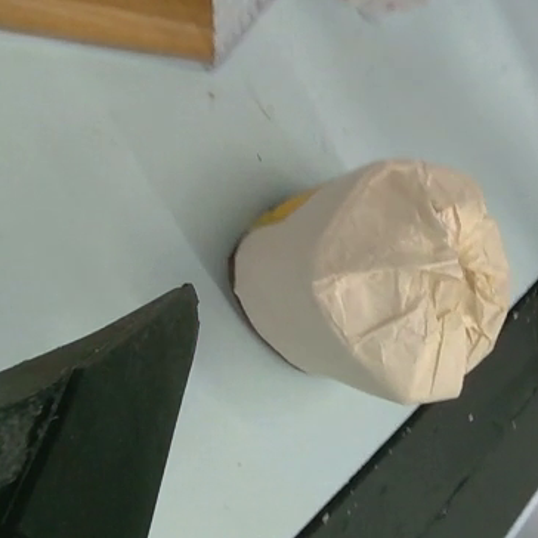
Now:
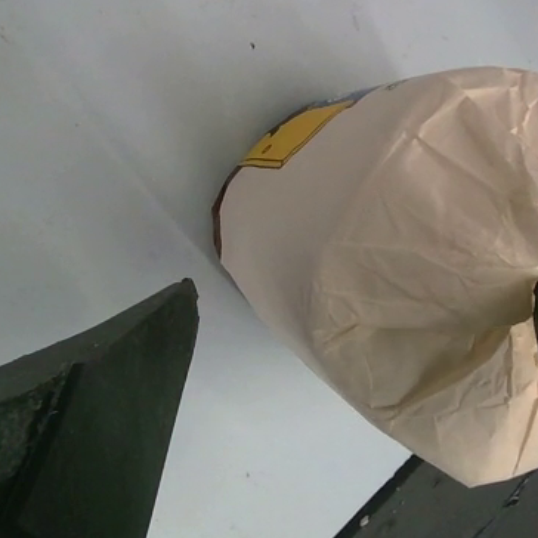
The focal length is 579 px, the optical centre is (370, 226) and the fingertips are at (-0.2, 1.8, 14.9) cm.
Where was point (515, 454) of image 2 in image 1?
[429, 380]
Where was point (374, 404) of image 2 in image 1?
[347, 332]
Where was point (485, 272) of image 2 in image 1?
[409, 258]
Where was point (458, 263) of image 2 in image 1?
[395, 252]
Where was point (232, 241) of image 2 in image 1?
[248, 269]
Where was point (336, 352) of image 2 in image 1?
[324, 297]
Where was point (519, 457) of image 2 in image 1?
[432, 383]
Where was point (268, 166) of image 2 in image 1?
[274, 222]
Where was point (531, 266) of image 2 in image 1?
[435, 261]
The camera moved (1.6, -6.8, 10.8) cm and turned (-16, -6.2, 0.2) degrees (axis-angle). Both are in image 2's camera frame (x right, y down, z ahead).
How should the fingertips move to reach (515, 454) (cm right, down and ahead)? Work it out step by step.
Match in image 1: (429, 380)
Lens distortion: small
Corrected for the turn = (429, 380) rotated by (16, 6.2, -0.2) degrees = (491, 216)
Parallax in y = 216 - 454 = -238 px
Pixels from centre = 216 - 226 = -10 px
Depth = (focal length · move down - pixels from centre · move ahead) / parallax = (579 · (-6.8) - (-10) · 10.8) / (-238) = (-3937.2 - (-108)) / (-238) = -3829.2 / (-238) = 16.1 cm
Right of the camera = (x - centre x) · depth / focal length = (515 - 370) · 16.1 / 579 = 4.0 cm
Down from the camera = (y - centre y) · depth / focal length = (454 - 226) · 16.1 / 579 = 6.3 cm
Offset = (right, down, depth) - fingertips = (4.0, 6.3, 16.1) - (-0.2, 1.8, 14.9) = (4.2, 4.5, 1.2) cm
Between the fingers? no
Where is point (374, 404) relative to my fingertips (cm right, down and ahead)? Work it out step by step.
Match in image 1: (347, 332)
Lens distortion: small
Corrected for the turn = (347, 332) rotated by (16, 6.2, -0.2) degrees = (410, 169)
Parallax in y = 169 - 404 = -235 px
Pixels from centre = 169 - 226 = -57 px
Depth = (focal length · move down - pixels from centre · move ahead) / parallax = (579 · (-6.8) - (-57) · 10.8) / (-235) = (-3937.2 - (-615.6)) / (-235) = -3321.6 / (-235) = 14.1 cm
Right of the camera = (x - centre x) · depth / focal length = (374 - 370) · 14.1 / 579 = 0.1 cm
Down from the camera = (y - centre y) · depth / focal length = (404 - 226) · 14.1 / 579 = 4.3 cm
Offset = (right, down, depth) - fingertips = (0.1, 4.3, 14.1) - (-0.2, 1.8, 14.9) = (0.3, 2.5, -0.8) cm
Between the fingers? maybe
